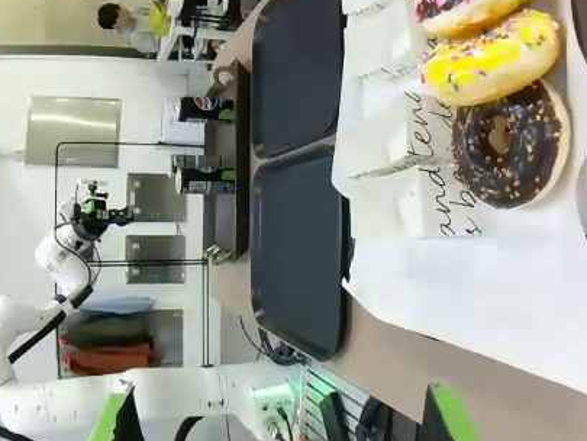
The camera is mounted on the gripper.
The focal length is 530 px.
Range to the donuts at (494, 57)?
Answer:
0.262 m.
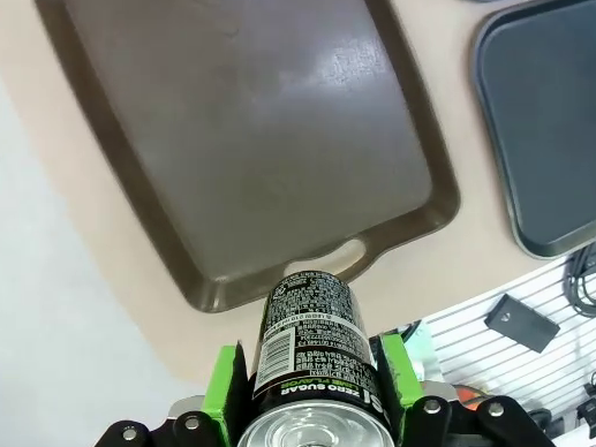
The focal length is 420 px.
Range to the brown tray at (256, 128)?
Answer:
0.368 m.
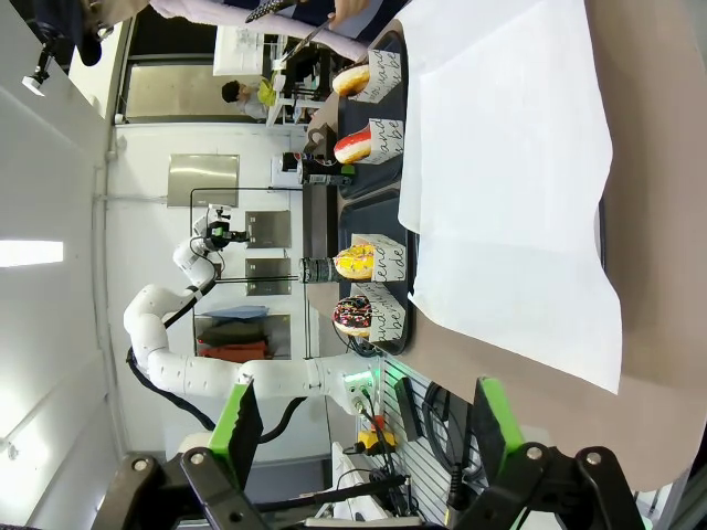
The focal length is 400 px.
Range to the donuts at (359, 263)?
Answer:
0.555 m.
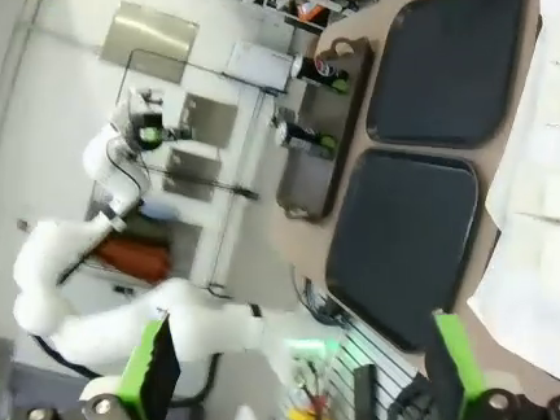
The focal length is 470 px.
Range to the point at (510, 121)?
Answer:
0.496 m.
